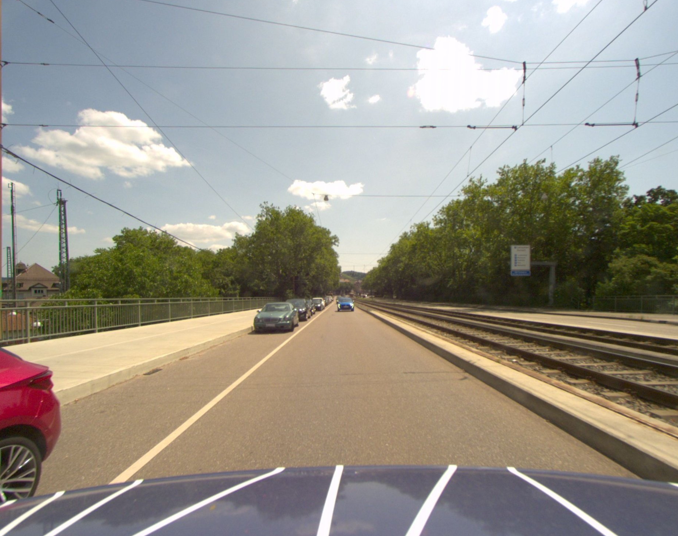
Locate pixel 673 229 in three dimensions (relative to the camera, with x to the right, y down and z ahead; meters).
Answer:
(24.64, -2.73, 24.98)

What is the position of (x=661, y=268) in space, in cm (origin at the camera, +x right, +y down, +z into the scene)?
(2253, 13, 2343)

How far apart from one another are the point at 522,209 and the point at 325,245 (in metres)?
25.7

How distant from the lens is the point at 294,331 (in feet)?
48.7

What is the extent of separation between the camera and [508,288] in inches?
1674

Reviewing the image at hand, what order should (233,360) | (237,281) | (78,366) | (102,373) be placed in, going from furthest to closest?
(237,281) > (233,360) > (78,366) > (102,373)

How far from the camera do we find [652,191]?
33601 mm

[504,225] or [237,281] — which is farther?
[237,281]

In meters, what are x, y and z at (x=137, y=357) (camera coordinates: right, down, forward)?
(-5.08, 2.27, 8.23)

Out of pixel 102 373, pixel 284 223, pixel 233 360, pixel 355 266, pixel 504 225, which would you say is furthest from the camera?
pixel 355 266

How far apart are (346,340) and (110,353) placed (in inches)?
288

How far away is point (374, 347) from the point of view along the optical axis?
33.7ft

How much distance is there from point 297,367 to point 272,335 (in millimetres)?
7284

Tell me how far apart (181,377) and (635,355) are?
32.1 ft

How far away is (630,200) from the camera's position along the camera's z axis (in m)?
34.3

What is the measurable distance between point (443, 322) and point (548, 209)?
76.6 ft

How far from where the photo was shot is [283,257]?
5022 centimetres

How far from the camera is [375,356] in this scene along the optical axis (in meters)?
8.78

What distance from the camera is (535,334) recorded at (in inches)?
445

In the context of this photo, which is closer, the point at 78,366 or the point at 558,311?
the point at 78,366

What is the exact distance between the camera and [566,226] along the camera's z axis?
32.3 m

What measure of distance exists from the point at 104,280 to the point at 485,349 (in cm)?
2371

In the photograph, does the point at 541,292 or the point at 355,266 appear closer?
the point at 541,292
